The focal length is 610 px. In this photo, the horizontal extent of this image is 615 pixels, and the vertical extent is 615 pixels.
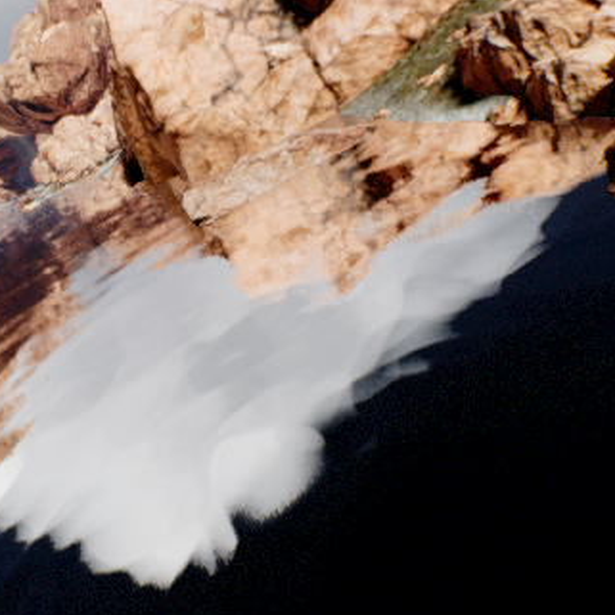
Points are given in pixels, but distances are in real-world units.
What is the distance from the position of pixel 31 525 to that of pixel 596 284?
629 inches

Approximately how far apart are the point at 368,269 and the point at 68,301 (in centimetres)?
2108

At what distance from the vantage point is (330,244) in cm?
2583

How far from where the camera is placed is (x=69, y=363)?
26.5 meters

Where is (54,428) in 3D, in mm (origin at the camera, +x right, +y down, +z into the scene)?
(-9114, 4328, 21425)

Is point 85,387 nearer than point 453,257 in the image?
No

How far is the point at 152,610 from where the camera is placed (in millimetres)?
12802

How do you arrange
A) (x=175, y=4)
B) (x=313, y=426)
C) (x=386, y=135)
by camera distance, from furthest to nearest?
(x=175, y=4), (x=386, y=135), (x=313, y=426)

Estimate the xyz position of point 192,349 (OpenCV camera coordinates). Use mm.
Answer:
(-4285, 1488, 22405)

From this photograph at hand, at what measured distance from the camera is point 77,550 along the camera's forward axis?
1523 cm

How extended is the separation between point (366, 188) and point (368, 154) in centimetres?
610

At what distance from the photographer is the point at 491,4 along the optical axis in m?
42.0

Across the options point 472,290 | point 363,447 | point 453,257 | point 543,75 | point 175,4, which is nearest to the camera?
point 363,447

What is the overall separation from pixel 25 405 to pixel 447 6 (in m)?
43.3

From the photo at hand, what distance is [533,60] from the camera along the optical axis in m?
29.7

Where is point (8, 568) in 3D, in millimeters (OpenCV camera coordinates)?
(-7769, 6716, 15650)

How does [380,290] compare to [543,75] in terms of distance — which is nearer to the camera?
[380,290]

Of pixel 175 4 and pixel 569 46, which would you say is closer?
pixel 569 46

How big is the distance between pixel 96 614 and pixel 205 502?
3249mm

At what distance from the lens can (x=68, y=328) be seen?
30796 millimetres

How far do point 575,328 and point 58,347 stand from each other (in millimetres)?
22605

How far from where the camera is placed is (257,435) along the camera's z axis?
53.8 ft

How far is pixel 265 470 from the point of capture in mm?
15158
